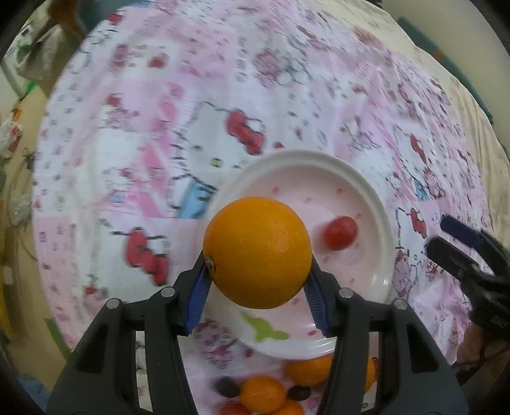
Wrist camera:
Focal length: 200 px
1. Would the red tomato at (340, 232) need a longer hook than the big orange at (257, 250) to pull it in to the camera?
yes
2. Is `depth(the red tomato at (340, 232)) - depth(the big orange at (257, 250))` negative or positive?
positive
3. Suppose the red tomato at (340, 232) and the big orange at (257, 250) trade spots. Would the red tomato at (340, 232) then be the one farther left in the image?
yes
